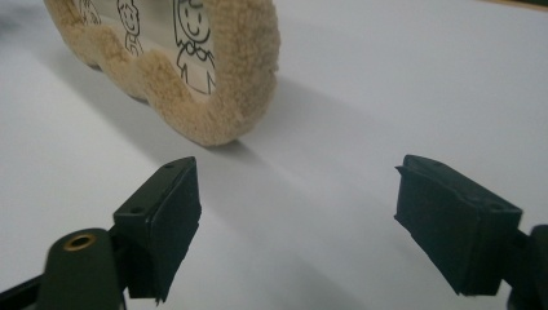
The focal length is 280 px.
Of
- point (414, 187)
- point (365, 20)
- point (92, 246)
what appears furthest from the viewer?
point (365, 20)

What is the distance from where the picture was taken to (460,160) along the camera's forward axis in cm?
18.5

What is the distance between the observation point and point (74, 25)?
280 mm

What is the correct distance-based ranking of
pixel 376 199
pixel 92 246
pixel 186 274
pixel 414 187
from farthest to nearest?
pixel 376 199 > pixel 186 274 > pixel 414 187 > pixel 92 246

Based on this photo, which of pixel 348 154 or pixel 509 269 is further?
pixel 348 154

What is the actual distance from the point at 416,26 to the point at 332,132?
0.660ft

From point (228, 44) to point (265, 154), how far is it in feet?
0.279

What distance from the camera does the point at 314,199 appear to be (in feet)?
0.561

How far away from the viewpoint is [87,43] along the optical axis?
0.815 ft

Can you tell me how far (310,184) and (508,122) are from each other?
0.524 feet

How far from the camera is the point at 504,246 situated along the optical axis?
6.4 centimetres

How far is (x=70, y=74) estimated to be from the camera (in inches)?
10.87

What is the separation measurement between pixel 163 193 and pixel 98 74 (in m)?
0.261

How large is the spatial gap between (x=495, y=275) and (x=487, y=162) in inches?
5.92

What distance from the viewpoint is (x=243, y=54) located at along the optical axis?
13.3 cm

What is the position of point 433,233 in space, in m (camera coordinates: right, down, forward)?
(0.045, 0.022, 0.078)

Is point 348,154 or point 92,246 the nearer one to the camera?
point 92,246

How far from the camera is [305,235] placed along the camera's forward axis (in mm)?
156

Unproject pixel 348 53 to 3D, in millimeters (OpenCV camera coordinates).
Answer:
(75, -101, 280)

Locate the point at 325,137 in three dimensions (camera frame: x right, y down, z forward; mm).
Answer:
(38, -13, 205)

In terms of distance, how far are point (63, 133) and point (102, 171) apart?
61mm

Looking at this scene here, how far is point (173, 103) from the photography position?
0.196 metres
